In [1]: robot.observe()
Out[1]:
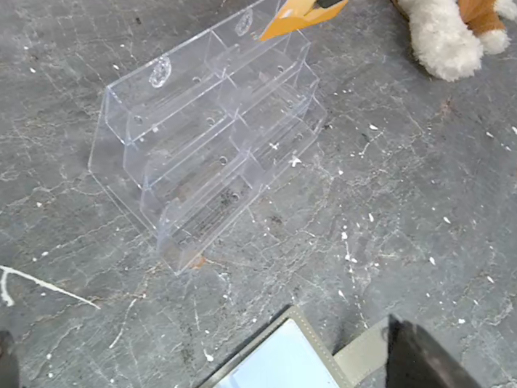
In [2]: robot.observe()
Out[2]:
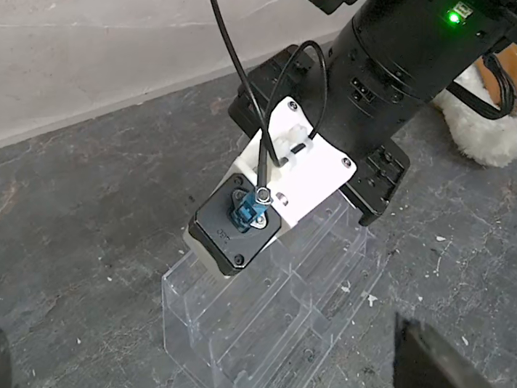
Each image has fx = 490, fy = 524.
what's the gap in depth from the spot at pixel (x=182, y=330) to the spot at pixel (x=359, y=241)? 9.8 cm
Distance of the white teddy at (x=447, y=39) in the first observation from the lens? 54.8 cm
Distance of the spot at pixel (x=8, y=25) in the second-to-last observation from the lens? 40.1 cm
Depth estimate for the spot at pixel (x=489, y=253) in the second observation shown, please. 55.0 cm
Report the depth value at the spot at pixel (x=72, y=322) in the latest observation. 44.7 cm
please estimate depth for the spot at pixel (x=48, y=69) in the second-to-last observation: 39.8 cm
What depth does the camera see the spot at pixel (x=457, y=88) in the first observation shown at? 61.3 cm
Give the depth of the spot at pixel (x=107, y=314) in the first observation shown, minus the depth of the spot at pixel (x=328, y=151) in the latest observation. 6.4 cm
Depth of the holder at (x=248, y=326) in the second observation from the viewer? 46.5 cm
